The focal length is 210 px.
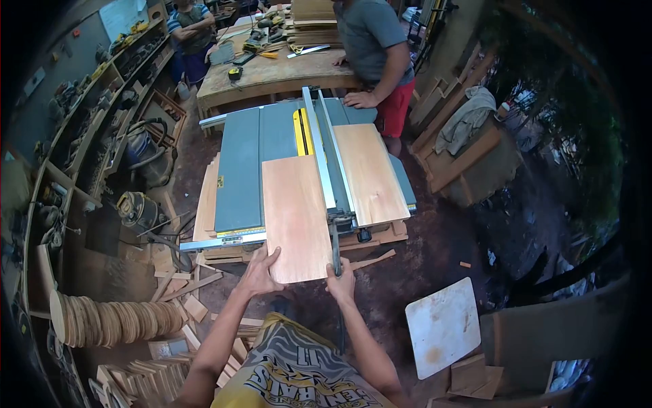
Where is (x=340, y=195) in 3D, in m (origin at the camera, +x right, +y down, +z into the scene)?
(0.067, -0.054, 0.620)

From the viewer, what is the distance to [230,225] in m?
0.62

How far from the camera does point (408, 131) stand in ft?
6.09

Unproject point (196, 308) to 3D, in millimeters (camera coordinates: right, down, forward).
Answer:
(-888, 690, 1234)

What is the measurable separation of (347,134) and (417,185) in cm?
128.0

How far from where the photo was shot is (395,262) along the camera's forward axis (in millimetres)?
1441

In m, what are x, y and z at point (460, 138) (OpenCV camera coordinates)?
(1.160, -0.613, 1.326)

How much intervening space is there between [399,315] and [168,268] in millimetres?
1738

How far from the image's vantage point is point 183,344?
1.05 meters

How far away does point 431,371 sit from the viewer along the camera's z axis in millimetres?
781

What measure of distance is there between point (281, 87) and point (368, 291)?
4.601 ft

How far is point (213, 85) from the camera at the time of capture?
0.93 meters

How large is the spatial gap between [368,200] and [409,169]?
55.73 inches

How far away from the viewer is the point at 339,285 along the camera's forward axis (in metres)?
0.49

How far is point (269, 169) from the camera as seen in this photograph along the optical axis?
0.65m

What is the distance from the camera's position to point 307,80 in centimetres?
98.6

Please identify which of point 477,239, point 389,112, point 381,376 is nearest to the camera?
point 381,376

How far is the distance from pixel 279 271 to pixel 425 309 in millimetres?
868

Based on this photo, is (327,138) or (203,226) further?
(203,226)

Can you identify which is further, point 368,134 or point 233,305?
point 368,134

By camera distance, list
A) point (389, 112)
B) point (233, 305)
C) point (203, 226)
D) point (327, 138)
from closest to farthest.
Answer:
point (233, 305) → point (327, 138) → point (203, 226) → point (389, 112)

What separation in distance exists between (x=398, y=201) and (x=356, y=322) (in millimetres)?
387

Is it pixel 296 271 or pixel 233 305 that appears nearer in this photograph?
pixel 233 305
